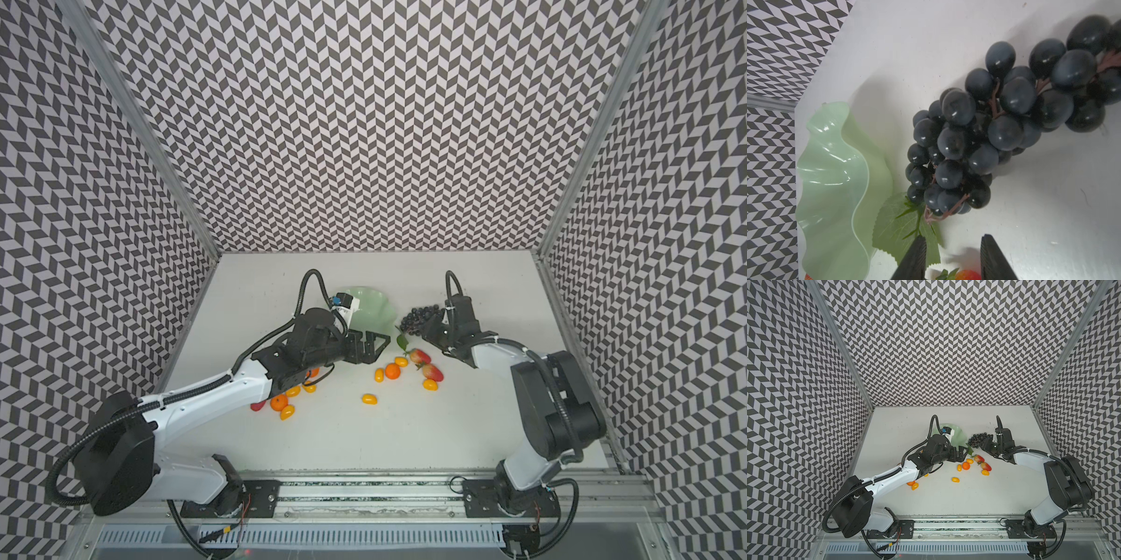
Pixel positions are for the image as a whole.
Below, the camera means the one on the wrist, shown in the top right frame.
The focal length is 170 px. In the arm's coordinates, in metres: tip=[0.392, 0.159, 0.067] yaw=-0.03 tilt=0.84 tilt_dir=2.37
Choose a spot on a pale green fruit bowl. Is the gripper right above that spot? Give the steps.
Pale green fruit bowl: at (834, 187)
Where the gripper would land: (983, 217)
Gap right in the picture ≈ -0.252 m
Gap up in the picture ≈ -0.006 m (measured parallel to the ground, though from here the point appears above the landing spot)
Picture right, in the arm's axes = (cos(yaw), sin(yaw)) = (cos(-0.03), sin(-0.03)) = (1.000, -0.030)
Picture up, in the arm's axes = (-sin(yaw), cos(yaw)) = (0.030, 1.000)
Move = gap right × picture right + gap up × picture up = -0.252 × (1.000, -0.030) + (-0.006) × (0.030, 1.000) = (-0.252, 0.002) m
New position = tip + move = (0.392, 0.159) + (-0.252, 0.002) = (0.140, 0.161) m
Length of the move = √((-0.252)² + 0.002²) = 0.252 m
Lined up (within 0.02 m)? 0.252 ≥ 0.02, so no
